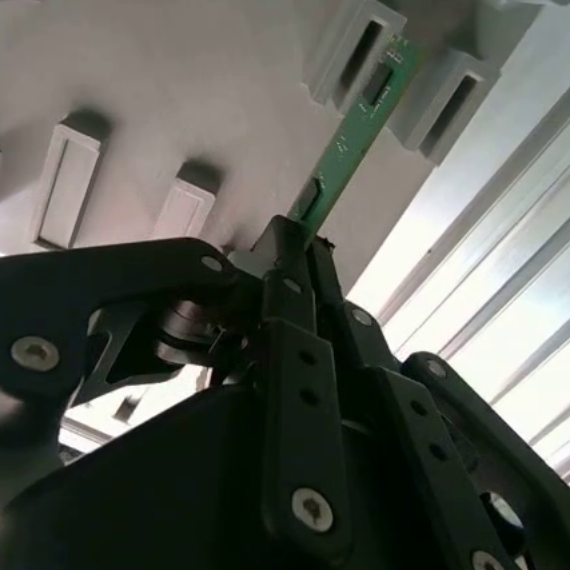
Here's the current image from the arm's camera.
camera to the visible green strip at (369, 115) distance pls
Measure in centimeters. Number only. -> 15.5
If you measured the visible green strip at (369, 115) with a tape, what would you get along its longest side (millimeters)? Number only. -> 60
